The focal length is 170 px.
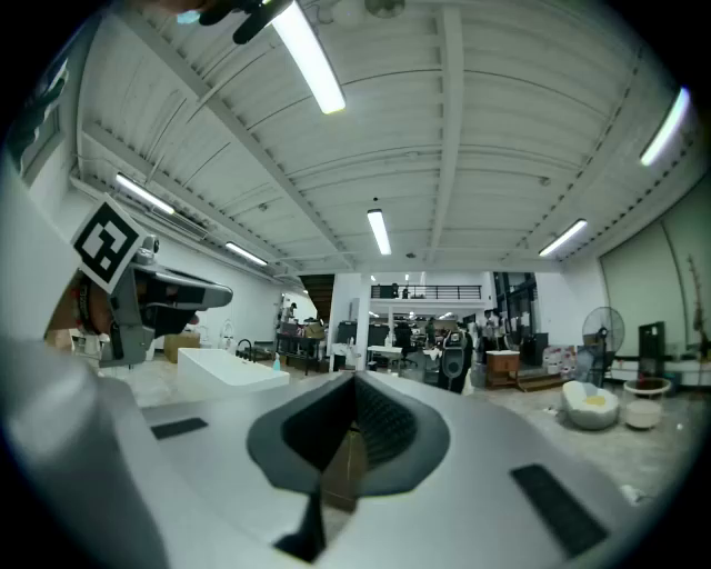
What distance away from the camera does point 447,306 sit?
7.261m

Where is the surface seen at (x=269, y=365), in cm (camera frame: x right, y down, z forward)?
(-226.4, 205.2, 383.6)

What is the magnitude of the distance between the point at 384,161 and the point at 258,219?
2395 millimetres

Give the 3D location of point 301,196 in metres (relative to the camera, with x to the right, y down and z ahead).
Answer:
(-0.772, -1.262, 2.128)

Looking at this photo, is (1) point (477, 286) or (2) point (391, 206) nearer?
(2) point (391, 206)

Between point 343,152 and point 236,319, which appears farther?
point 236,319

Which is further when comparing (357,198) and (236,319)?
(236,319)

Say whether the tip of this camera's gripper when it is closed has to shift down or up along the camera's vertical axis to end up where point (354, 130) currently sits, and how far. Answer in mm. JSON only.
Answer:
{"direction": "up", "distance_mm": 1497}

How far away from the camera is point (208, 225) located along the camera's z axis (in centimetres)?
276.6

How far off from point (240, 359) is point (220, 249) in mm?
3512

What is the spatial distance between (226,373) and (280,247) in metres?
3.124

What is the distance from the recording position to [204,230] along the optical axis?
9.391 ft

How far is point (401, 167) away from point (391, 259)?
8.459 feet

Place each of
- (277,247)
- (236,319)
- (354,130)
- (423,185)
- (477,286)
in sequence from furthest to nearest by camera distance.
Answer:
(477,286)
(236,319)
(277,247)
(423,185)
(354,130)

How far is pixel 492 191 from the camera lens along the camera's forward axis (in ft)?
5.302

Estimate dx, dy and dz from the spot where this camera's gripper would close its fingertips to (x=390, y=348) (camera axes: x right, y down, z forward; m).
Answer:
(0.737, 1.296, 3.357)

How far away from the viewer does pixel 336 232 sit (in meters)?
3.091

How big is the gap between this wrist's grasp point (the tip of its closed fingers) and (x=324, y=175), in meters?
2.211

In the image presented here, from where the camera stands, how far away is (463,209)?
6.741 feet

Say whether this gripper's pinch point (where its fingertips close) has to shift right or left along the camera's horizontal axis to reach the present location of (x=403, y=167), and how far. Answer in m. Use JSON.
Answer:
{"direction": "right", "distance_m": 0.525}

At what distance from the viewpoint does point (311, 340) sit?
3.900 meters

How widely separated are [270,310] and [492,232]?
6.577 m

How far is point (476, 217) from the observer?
2153mm

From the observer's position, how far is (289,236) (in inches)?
129.01

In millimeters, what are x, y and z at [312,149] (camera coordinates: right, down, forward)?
(-459, -1427, 1438)

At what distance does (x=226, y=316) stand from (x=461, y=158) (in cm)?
595.9

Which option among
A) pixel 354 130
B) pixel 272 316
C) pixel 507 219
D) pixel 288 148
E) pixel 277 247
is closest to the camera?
pixel 354 130
